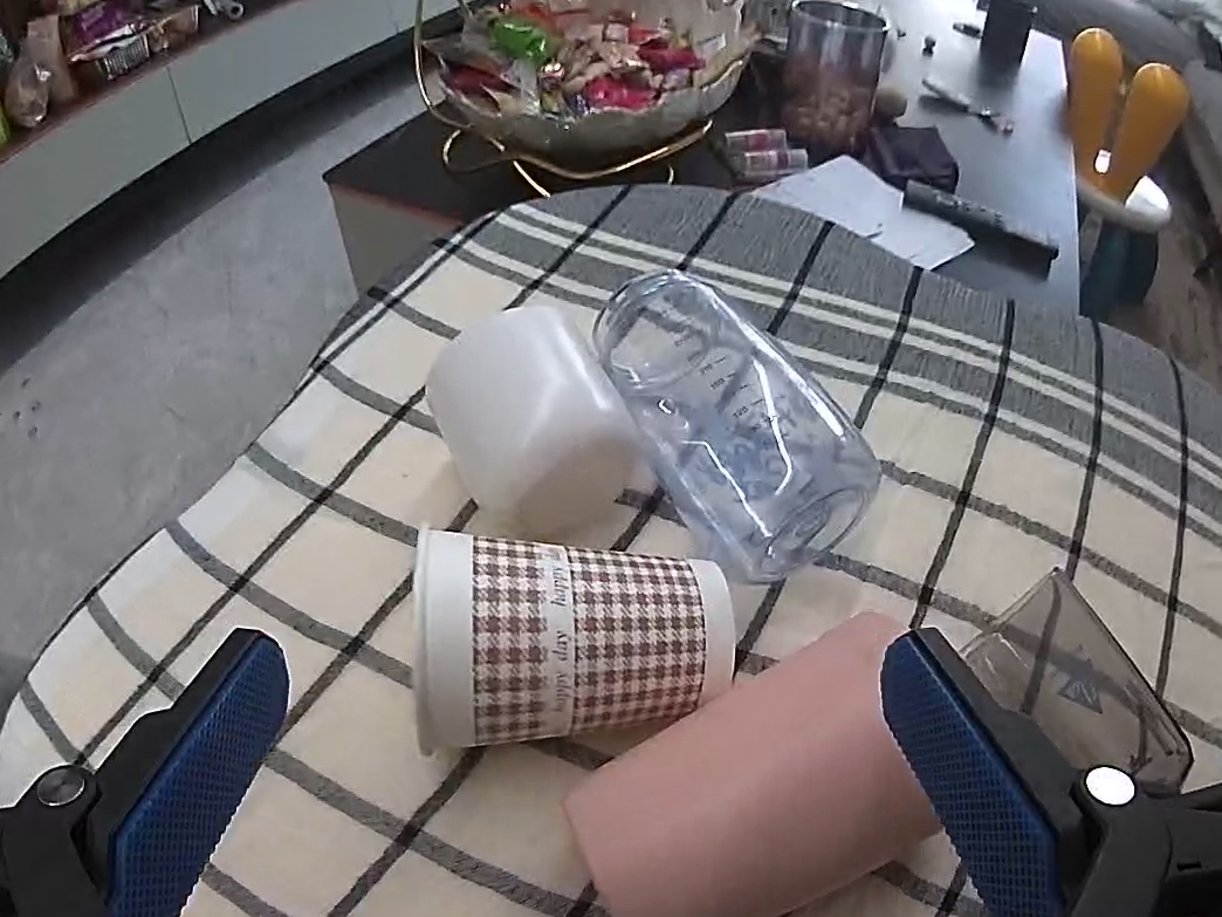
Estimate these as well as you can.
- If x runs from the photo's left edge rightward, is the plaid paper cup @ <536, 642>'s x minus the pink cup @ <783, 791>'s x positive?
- No
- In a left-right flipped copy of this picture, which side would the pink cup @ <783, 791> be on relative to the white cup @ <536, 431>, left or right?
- Left
